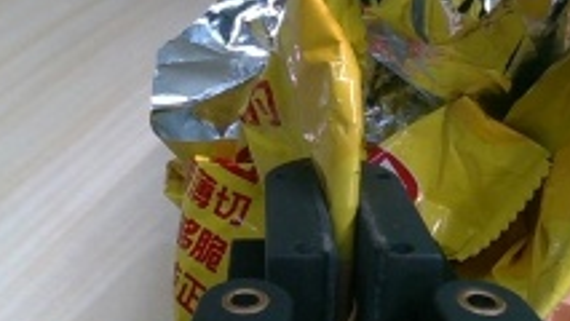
[INFO] the surface at (426, 151) distance from lens: 11 cm
[INFO] camera-nearest of the surface at (60, 234) and the surface at (456, 33): the surface at (456, 33)
[INFO] shallower of the surface at (215, 143) and the surface at (49, 244): the surface at (215, 143)
[INFO] the surface at (207, 201) range from camera: 13 cm
[INFO] the surface at (78, 191) camera range: 22 cm
[INFO] distance between the surface at (78, 191) and the surface at (60, 234): 2 cm
